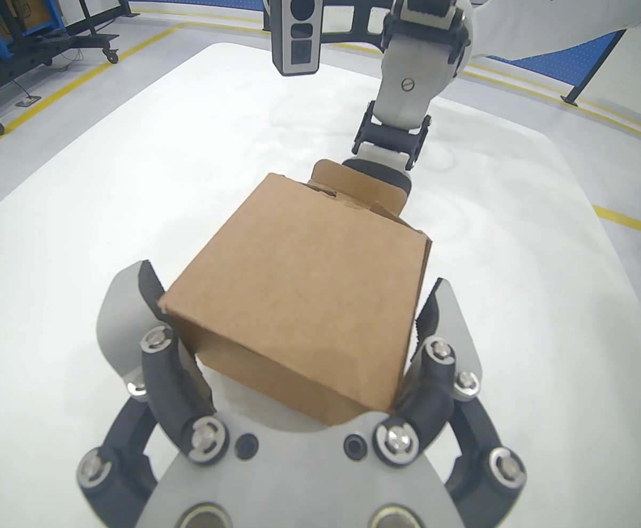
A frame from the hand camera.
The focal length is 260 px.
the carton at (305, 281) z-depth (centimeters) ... 9.1
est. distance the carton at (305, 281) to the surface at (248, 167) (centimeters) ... 19.5
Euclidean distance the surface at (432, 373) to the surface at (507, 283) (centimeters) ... 19.2
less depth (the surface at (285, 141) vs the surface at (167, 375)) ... surface at (167, 375)
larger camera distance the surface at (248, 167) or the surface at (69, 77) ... surface at (69, 77)
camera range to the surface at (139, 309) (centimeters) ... 8.0
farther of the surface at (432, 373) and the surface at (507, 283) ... surface at (507, 283)
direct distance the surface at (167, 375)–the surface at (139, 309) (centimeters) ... 2.6
